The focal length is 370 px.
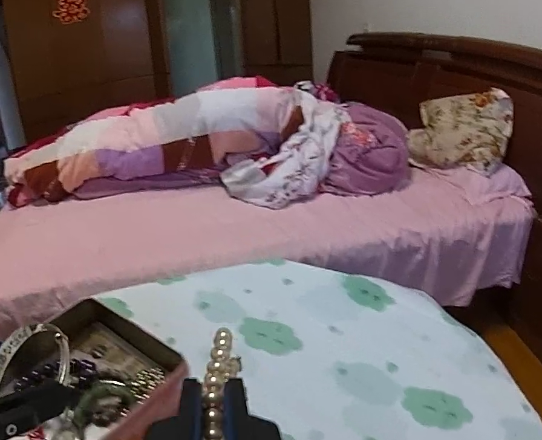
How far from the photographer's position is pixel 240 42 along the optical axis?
294.5 centimetres

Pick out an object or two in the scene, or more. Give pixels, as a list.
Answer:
- pearl strand [215, 403]

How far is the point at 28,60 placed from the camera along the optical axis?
7.978 ft

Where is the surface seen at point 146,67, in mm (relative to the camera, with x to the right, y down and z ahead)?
(-982, -1337, 2851)

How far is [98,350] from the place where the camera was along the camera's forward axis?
0.331 m

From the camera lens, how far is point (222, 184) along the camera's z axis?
1.193 meters

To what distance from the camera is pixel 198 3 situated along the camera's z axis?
3.423 m

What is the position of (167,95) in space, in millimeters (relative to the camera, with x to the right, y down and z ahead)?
(-796, -1051, 2864)

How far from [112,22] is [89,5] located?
0.260 metres

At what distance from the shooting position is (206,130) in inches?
43.28

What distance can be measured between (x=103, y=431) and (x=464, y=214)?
1130mm

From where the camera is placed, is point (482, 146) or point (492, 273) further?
point (482, 146)

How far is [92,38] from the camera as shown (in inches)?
101.33

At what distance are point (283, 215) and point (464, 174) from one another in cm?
75.4

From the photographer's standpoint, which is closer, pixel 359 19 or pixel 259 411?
pixel 259 411

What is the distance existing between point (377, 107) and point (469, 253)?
134.5 centimetres

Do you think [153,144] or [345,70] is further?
[345,70]

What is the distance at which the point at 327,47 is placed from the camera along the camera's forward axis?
3.019 meters
